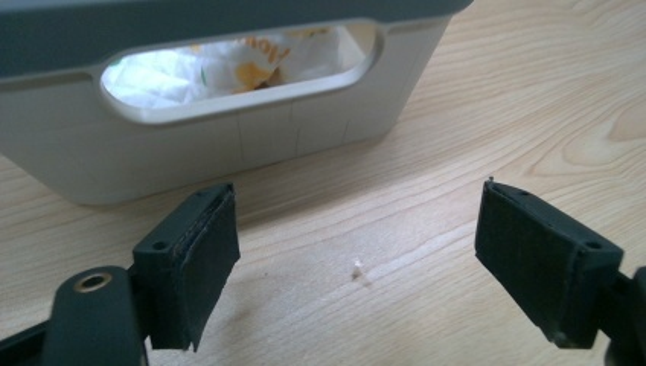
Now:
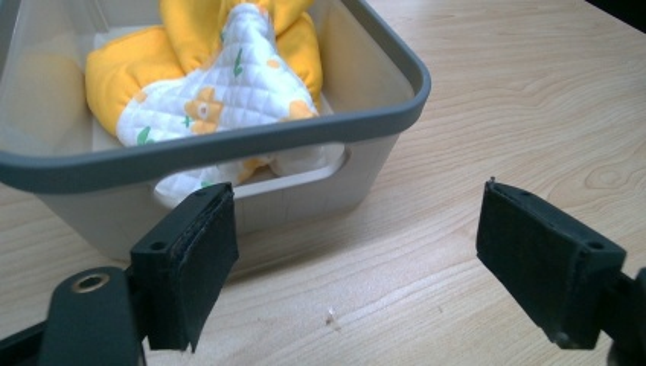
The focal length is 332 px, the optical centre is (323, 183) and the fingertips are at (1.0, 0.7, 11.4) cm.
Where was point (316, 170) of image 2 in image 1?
[336, 74]
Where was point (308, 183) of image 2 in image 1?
[326, 92]
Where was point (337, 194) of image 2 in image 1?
[361, 116]
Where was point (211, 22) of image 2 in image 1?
out of view
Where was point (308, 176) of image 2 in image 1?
[325, 82]
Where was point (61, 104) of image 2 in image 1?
out of view
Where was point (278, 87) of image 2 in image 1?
out of view
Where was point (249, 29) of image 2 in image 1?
out of view
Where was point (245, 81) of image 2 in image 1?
out of view
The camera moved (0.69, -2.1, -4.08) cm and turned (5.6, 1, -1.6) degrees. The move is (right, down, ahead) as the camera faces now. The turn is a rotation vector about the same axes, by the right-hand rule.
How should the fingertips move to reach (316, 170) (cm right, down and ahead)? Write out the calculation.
Same point in image 1: (336, 74)
Lens distortion: small
Corrected for the turn = (336, 74) rotated by (-5.6, -1, 1.6) degrees = (332, 109)
Parallax in y = 109 − 170 = -61 px
Pixels from centre = 109 − 183 = -74 px
Depth = (focal length × move down − pixels from centre × move ahead) ÷ parallax = (332 × (-2.1) − (-74) × (-4.08)) ÷ (-61) = (-697.2 − 301.92) ÷ (-61) = -999.12 ÷ (-61) = 16.4 cm
Right of the camera = (x − centre x) × depth ÷ focal length = (316 − 323) × 16.4 ÷ 332 = -0.3 cm
Down from the camera = (y − centre y) × depth ÷ focal length = (170 − 183) × 16.4 ÷ 332 = -0.6 cm
Offset = (right, down, depth) − fingertips = (-0.3, -0.6, 16.4) − (1.0, 0.7, 11.4) = (-1.3, -1.3, 5.0) cm
If I closed now, would that point be between the fingertips? no
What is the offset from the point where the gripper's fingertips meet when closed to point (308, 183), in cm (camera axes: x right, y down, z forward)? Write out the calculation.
Same point in image 1: (326, 92)
Lens distortion: small
Corrected for the turn = (326, 92) rotated by (-5.6, -1, 1.6) degrees = (322, 126)
Parallax in y = 126 − 183 = -57 px
Pixels from centre = 126 − 183 = -57 px
Depth = (focal length × move down − pixels from centre × move ahead) ÷ parallax = (332 × (-2.1) − (-57) × (-4.08)) ÷ (-57) = (-697.2 − 232.56) ÷ (-57) = -929.76 ÷ (-57) = 16.3 cm
Right of the camera = (x − centre x) × depth ÷ focal length = (308 − 323) × 16.3 ÷ 332 = -0.7 cm
Down from the camera = (y − centre y) × depth ÷ focal length = (183 − 183) × 16.3 ÷ 332 = 0.0 cm
Offset = (right, down, depth) − fingertips = (-0.7, 0.0, 16.3) − (1.0, 0.7, 11.4) = (-1.7, -0.7, 4.9) cm
If I closed now, would that point be between the fingertips? no
